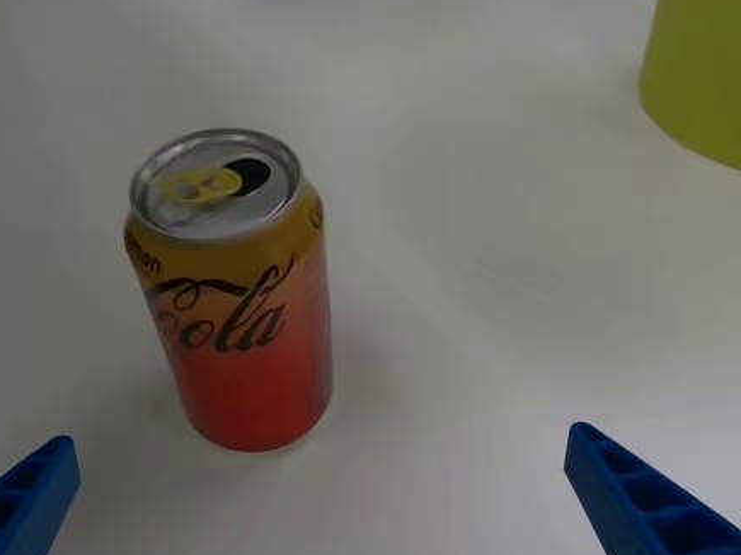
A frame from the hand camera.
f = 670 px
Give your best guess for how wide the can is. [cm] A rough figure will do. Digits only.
6

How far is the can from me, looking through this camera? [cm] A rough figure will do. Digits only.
20

